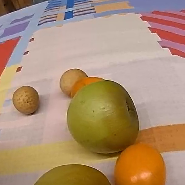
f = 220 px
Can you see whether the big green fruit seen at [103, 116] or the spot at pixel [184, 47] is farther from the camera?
The spot at pixel [184, 47].

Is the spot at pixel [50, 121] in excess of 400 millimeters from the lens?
No.

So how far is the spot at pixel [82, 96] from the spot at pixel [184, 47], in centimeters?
18.3 centimeters.

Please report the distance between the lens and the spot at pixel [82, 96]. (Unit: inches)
5.4 inches.

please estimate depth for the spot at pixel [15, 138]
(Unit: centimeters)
18.2 centimeters.

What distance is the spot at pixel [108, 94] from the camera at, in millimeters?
132 millimeters.

